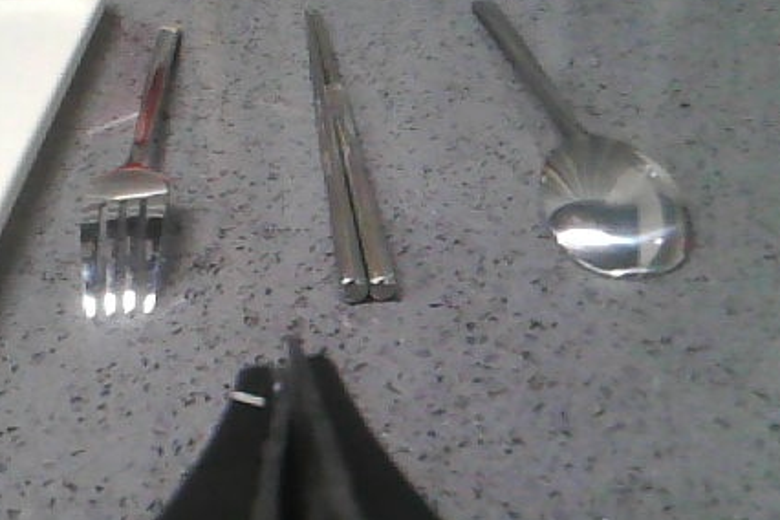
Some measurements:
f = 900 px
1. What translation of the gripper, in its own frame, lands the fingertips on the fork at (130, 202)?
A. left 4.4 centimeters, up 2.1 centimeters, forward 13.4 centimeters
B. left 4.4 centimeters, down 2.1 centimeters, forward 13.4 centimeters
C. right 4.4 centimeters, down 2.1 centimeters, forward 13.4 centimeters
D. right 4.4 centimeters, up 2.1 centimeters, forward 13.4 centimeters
B
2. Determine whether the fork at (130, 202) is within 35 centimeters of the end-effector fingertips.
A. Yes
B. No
A
